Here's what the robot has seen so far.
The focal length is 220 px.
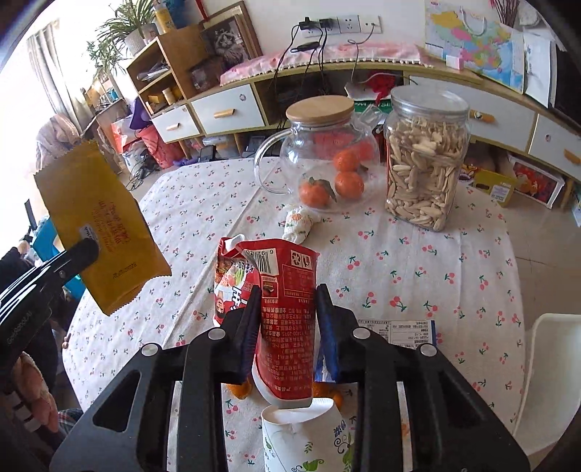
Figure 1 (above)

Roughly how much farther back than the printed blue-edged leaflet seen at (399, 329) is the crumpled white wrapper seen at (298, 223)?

10.1 centimeters

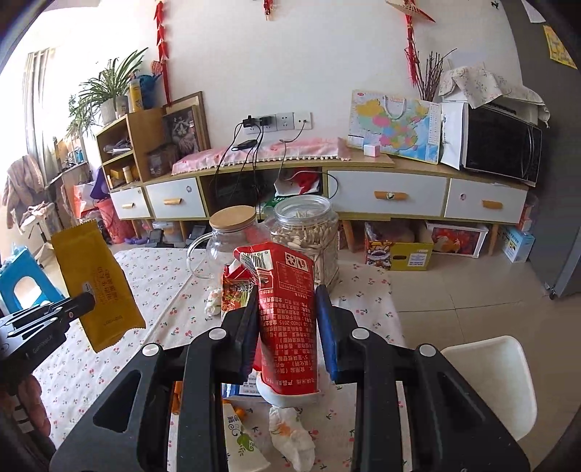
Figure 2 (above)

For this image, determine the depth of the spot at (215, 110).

101.1 centimeters

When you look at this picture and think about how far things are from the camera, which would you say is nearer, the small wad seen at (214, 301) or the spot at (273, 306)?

The spot at (273, 306)

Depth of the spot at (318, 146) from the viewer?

81.2 centimeters

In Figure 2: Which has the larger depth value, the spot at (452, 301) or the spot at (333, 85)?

The spot at (333, 85)

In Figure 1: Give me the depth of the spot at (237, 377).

6.3 centimeters

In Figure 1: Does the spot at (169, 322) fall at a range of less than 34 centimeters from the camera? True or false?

True

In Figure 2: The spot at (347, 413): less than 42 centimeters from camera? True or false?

True

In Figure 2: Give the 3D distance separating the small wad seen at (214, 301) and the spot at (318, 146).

69.3 centimeters

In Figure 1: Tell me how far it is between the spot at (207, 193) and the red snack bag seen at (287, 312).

35.1 centimeters

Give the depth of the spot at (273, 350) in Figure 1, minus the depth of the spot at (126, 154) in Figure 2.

-81.0 centimeters

